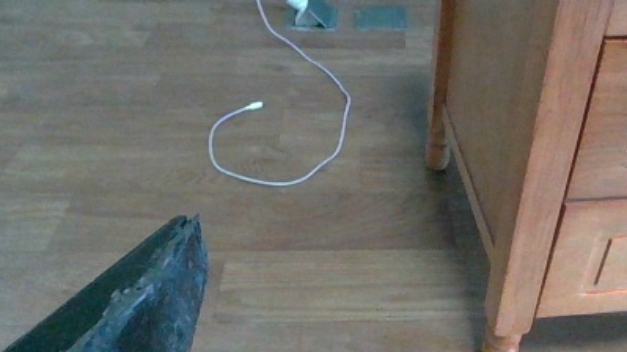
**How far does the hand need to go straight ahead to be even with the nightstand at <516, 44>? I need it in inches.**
around 15.5 in

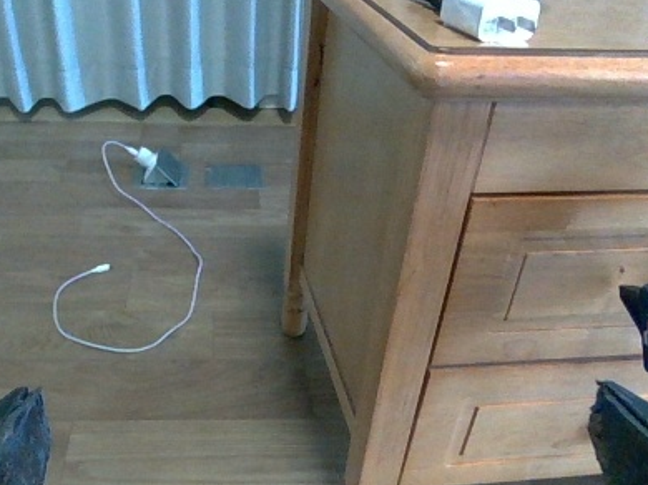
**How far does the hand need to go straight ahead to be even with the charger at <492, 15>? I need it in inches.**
around 12.8 in

